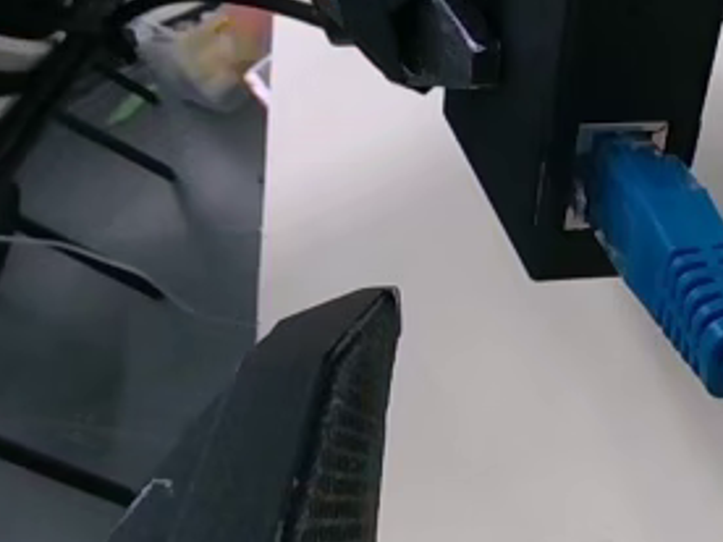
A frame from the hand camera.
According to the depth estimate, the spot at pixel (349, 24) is 16.5 centimeters from the camera.
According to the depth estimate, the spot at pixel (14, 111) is 31.0 centimeters from the camera.
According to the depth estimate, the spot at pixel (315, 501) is 6.8 centimeters from the camera.
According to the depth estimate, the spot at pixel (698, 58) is 12.7 centimeters from the camera.
